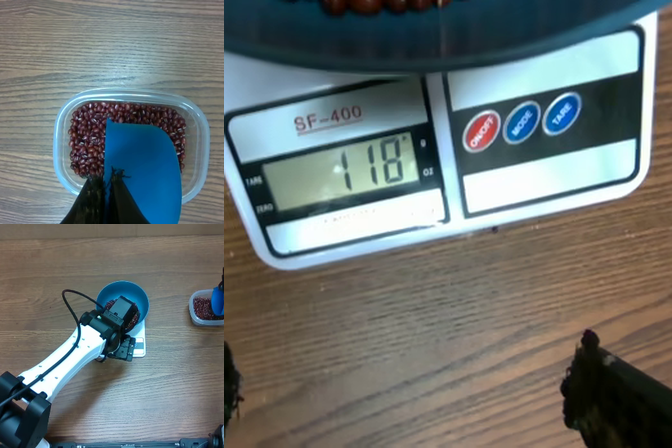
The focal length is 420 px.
(1) How far is the fingertip position from the scale seen at (551, 178)?
Solution: 3.7 in.
